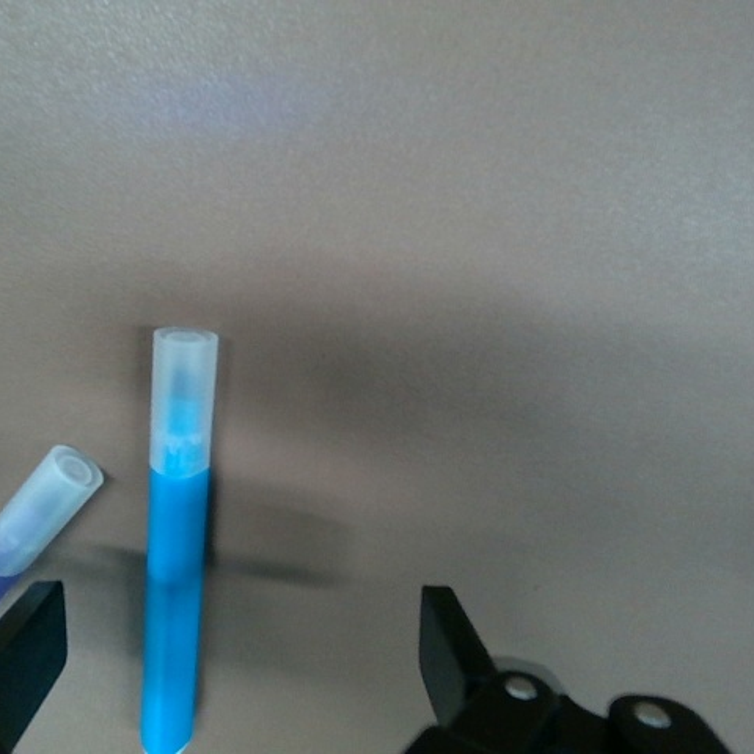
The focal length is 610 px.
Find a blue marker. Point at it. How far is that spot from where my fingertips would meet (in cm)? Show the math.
Where the fingertips would meet: pixel (249, 600), depth: about 16.4 cm
Blue marker: pixel (183, 352), depth: about 14.6 cm
Ahead = object depth - fingertip depth = 14.6 - 16.4 = -1.8 cm
Right of the fingertips: about -1.5 cm
Down from the fingertips: about -6.6 cm
Total distance = sqrt(ahead^2 + right^2 + down^2) = sqrt((-1.8)^2 + (-1.5)^2 + (-6.6)^2) = 7.0 cm
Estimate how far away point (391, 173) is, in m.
0.141
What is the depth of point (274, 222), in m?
0.144
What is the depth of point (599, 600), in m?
0.176
